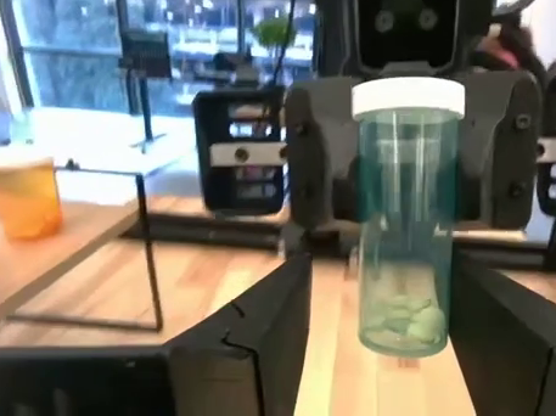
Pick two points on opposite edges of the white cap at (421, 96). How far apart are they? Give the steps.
Real size ~ 2.7 cm
Edge pixels: (352, 98), (464, 96)
Size in the image = sqrt((464 - 352)**2 + (98 - 96)**2) = 112 px
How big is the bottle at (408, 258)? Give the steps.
Real size ~ 6.3 cm
Edge pixels: (408, 77), (408, 357)
Size in the image = 357 - 77 = 280 px
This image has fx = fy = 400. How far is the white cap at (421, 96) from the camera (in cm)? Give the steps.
Depth = focal length * real size / size in the image = 400 * 2.7 / 112 = 9.6 cm
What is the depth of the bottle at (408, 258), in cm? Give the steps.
Depth = focal length * real size / size in the image = 400 * 6.3 / 280 = 9.0 cm
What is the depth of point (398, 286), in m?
0.090
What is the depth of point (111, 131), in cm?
378.6
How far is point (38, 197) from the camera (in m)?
0.296
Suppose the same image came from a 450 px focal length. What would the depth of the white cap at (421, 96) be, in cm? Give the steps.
Depth = focal length * real size / size in the image = 450 * 2.7 / 112 = 10.8 cm
